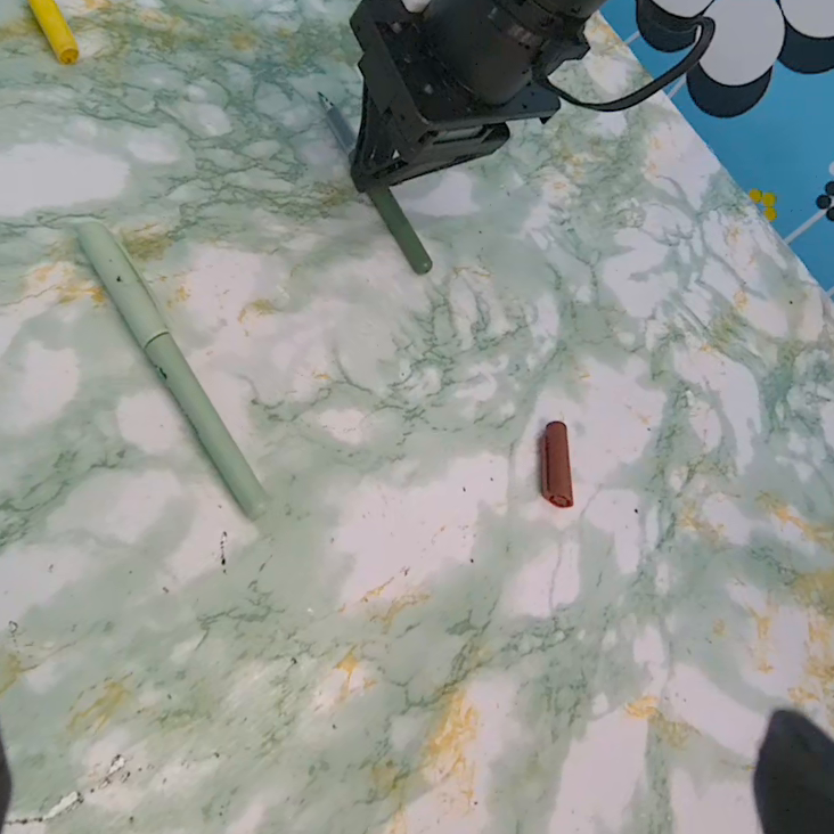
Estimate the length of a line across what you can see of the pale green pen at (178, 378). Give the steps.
Actual span ≈ 13.7 cm
Endpoints: (87, 221), (258, 516)
Apparent span = √((258 - 87)² + (516 - 221)²) = 341 px
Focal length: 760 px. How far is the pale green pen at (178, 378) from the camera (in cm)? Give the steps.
Distance = focal length · actual span / apparent span = 760 · 13.7 / 341 = 30.5 cm
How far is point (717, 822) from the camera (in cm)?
32.7
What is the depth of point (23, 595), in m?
0.254
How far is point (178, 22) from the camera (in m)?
0.438
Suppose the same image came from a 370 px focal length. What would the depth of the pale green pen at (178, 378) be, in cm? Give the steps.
Distance = focal length · actual span / apparent span = 370 · 13.7 / 341 = 14.9 cm
